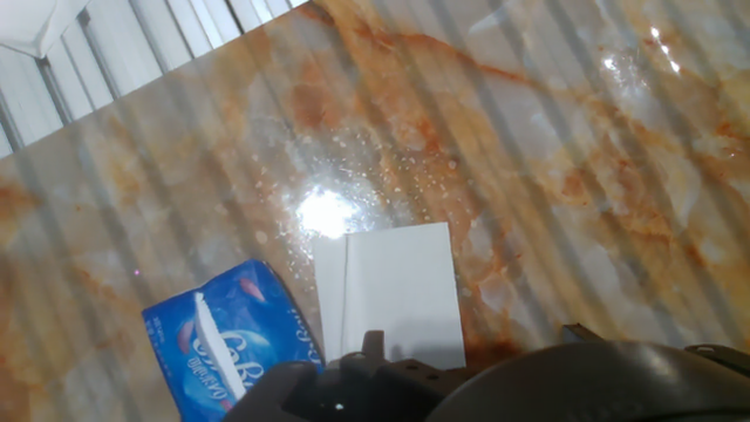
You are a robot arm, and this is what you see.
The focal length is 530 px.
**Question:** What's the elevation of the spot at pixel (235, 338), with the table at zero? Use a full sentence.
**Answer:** The spot at pixel (235, 338) is 5.9 cm above the table.

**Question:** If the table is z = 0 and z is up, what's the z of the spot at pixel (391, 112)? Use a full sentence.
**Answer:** Measured up from the table, the spot at pixel (391, 112) is at 0.0 cm.

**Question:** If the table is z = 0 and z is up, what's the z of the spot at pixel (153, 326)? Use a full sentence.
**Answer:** The spot at pixel (153, 326) is 5.2 cm above the table.

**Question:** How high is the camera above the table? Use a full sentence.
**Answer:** The camera is 42.9 cm above the table.

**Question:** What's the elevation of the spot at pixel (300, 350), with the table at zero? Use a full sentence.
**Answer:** The spot at pixel (300, 350) is 4.4 cm above the table.

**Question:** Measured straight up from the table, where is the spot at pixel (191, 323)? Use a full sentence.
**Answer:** Measured up from the table, the spot at pixel (191, 323) is at 6.0 cm.

